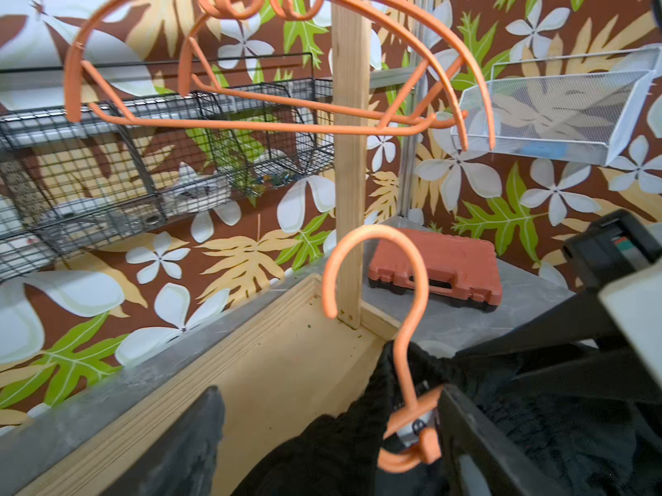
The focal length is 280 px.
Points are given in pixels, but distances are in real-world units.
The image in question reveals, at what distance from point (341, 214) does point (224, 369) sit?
32.5 cm

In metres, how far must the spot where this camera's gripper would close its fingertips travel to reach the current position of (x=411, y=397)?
0.060

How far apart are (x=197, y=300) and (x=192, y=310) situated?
0.024 metres

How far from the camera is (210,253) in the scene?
0.570 metres

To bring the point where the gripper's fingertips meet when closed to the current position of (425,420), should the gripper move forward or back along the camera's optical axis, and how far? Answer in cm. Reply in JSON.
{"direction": "forward", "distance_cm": 5.6}

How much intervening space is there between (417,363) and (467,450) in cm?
6.4

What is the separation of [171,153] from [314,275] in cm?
34.1

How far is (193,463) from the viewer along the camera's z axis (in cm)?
7.8

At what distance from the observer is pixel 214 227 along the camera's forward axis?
55.3cm

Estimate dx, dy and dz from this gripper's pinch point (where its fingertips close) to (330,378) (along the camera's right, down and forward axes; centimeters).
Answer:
(0.0, 15.7, 37.5)

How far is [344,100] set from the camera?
0.350m

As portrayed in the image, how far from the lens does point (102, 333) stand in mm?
490

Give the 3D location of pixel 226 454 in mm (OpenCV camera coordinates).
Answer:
(-146, 270, 388)

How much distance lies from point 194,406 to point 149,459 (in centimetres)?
1.7

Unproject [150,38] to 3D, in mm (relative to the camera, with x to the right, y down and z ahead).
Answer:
(-249, -271, 380)

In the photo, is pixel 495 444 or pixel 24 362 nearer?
pixel 495 444

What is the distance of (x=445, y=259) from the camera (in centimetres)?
62.7

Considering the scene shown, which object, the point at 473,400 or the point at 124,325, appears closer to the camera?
the point at 473,400

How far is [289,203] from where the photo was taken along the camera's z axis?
2.138ft

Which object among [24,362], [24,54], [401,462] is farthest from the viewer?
[24,362]

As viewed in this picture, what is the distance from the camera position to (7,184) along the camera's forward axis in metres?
0.345

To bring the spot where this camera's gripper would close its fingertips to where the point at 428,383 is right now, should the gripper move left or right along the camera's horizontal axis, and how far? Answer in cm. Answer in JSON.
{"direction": "right", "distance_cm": 5.0}

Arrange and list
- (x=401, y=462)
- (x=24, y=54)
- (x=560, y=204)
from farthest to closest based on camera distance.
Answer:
(x=560, y=204) → (x=24, y=54) → (x=401, y=462)

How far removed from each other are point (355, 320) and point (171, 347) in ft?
1.181

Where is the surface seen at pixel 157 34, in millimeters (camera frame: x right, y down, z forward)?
(-242, -279, 384)

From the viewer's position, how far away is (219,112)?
0.447m

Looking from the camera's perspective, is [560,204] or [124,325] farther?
[560,204]
